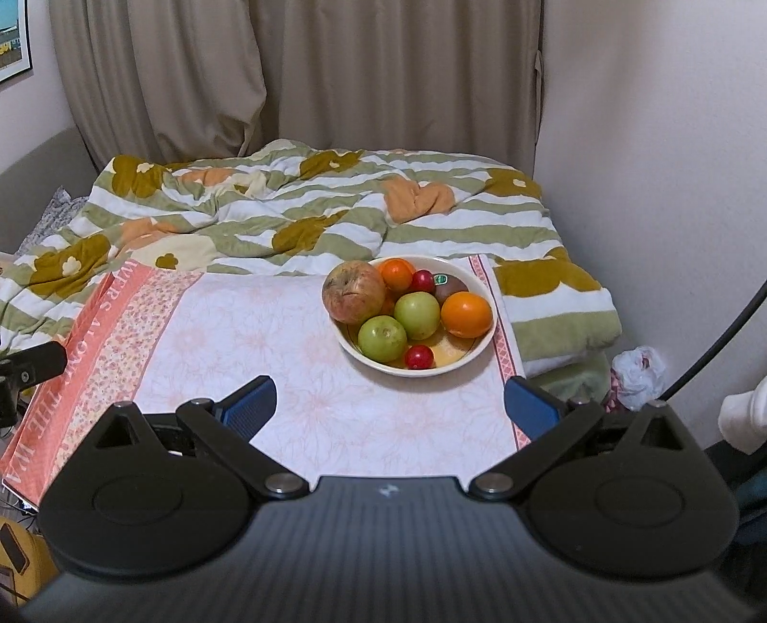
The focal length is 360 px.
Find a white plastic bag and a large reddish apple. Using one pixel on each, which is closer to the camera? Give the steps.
White plastic bag: pixel (640, 368), depth ≈ 67.0 cm
Large reddish apple: pixel (353, 288), depth ≈ 37.6 cm
Depths: 37.6 < 67.0
Answer: large reddish apple
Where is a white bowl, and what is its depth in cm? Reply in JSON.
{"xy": [470, 355], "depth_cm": 36.9}
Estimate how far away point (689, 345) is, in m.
0.552
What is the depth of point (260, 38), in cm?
106.7
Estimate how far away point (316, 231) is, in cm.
87.6
